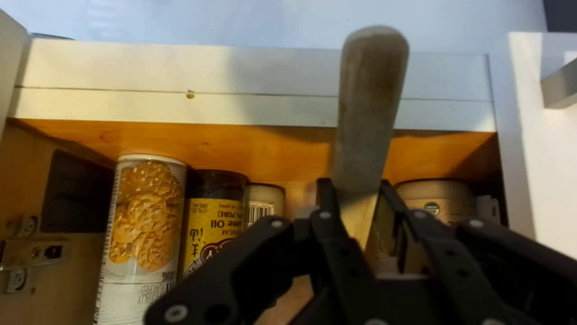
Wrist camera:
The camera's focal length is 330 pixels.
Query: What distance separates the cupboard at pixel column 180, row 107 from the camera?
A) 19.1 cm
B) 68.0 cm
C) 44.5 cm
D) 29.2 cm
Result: A)
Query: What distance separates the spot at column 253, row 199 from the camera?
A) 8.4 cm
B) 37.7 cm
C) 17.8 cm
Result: B)
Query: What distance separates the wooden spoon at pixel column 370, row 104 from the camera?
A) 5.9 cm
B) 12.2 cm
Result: B)
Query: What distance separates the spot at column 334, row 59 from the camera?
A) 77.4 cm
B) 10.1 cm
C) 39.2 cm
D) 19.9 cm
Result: D)
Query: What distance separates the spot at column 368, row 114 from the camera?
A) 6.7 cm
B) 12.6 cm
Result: B)
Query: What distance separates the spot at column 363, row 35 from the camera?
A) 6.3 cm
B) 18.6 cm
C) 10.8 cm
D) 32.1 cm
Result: C)
